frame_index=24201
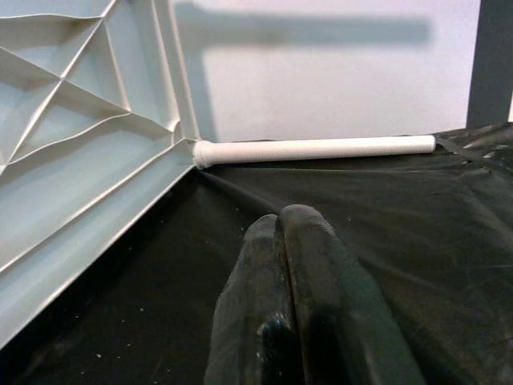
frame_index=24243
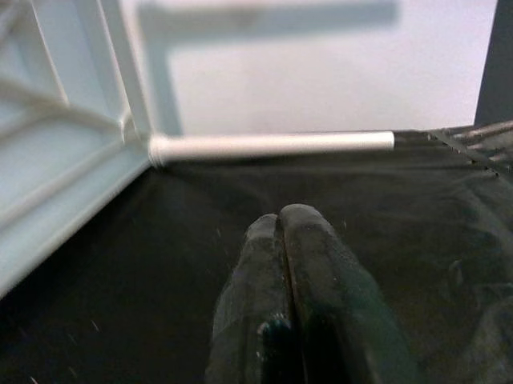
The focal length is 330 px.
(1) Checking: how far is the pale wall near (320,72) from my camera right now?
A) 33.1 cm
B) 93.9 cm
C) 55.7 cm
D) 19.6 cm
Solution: C
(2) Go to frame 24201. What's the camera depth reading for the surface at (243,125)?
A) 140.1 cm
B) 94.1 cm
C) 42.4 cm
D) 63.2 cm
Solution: D
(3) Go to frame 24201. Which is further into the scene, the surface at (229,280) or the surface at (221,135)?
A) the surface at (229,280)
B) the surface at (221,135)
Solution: B
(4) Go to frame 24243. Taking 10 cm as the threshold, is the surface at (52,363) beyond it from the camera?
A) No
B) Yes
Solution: B
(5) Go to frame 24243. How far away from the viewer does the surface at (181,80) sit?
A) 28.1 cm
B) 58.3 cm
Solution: B
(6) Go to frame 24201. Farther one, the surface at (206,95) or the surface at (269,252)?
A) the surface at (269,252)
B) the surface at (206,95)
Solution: B
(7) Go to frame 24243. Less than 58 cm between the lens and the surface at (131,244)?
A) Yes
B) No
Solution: A
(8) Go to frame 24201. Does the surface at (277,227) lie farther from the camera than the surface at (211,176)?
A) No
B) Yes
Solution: A
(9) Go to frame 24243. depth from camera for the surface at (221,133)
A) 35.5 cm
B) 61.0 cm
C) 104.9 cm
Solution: B
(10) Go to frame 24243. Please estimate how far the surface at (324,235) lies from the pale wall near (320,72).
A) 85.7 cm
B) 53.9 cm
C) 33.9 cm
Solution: B
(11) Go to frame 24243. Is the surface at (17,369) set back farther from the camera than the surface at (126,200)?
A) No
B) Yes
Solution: A
